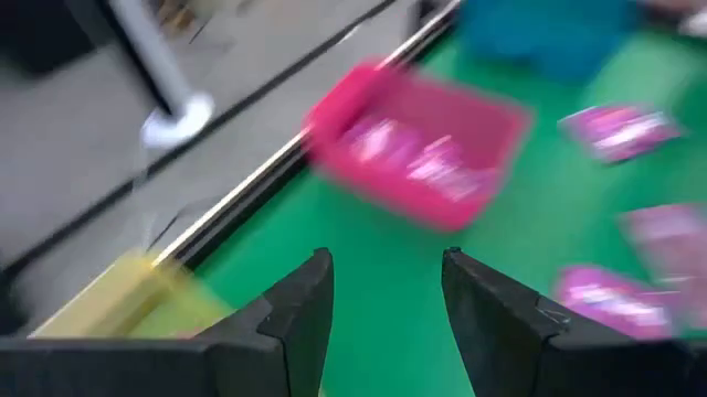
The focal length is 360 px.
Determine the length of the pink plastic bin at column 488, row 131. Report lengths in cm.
19 cm
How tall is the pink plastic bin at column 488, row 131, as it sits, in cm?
6 cm
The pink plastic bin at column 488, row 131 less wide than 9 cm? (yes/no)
no
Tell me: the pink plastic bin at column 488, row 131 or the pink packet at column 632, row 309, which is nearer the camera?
the pink packet
